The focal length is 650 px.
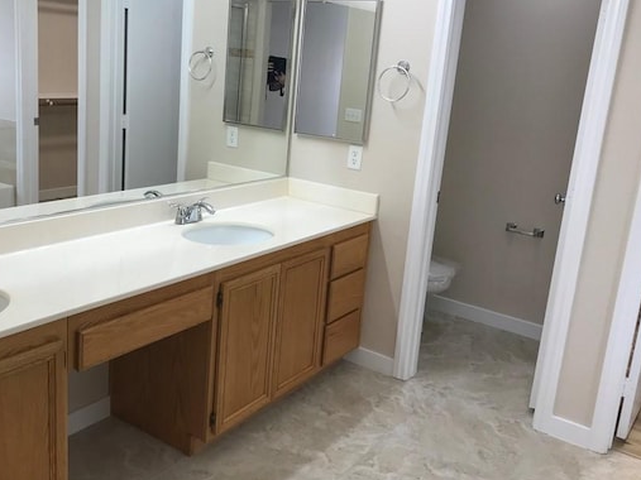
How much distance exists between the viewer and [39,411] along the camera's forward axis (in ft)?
5.33

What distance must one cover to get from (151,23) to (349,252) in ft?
4.23

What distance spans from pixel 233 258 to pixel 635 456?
6.09ft

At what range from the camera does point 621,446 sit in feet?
9.14

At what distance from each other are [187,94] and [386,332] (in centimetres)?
148

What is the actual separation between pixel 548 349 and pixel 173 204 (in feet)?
5.52

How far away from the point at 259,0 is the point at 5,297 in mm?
1826

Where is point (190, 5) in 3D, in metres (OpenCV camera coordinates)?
(-0.52, -0.94, 2.55)

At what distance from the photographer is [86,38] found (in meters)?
2.19

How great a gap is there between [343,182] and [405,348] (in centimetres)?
85

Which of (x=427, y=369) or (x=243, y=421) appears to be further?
(x=427, y=369)

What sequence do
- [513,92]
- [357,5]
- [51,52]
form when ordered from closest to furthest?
[51,52], [357,5], [513,92]

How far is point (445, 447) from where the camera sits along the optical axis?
8.70 feet

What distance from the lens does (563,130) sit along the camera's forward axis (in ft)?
11.9

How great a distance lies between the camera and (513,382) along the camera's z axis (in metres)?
3.29

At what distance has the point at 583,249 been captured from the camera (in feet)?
8.63

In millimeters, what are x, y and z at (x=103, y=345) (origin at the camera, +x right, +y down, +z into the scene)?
(-596, 289, 1761)

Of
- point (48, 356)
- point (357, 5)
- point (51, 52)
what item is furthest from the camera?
point (357, 5)

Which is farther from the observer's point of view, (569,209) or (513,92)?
(513,92)

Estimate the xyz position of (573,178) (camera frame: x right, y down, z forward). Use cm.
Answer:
(102, -25, 266)

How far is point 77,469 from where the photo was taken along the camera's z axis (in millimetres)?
2292

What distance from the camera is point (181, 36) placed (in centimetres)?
257

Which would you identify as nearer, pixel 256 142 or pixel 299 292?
pixel 299 292
